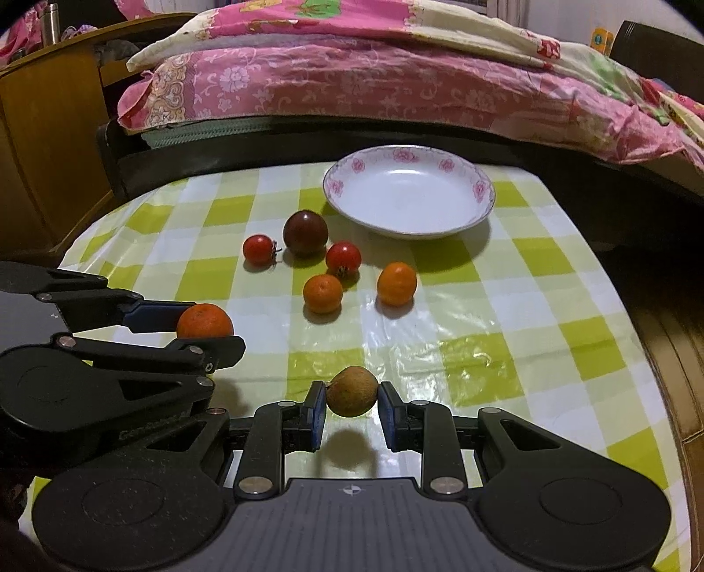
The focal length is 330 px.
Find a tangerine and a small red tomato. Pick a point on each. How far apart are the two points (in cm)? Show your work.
Tangerine: pixel (397, 283), depth ≈ 24.6 cm
Small red tomato: pixel (343, 259), depth ≈ 26.6 cm
Difference in the image plane ≈ 4.7 cm
Depth difference = 26.6 - 24.6 = 2.0 cm
Straight-line distance = sqrt(difference in the image plane^2 + depth difference^2) = sqrt(4.7^2 + 2.0^2) = 5.1 cm
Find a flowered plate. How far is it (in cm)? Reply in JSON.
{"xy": [401, 191], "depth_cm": 35.4}
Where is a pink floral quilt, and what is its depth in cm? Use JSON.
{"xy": [338, 76], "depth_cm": 33.2}
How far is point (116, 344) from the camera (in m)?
0.10
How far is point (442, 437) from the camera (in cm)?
7.7
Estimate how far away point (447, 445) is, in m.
0.07
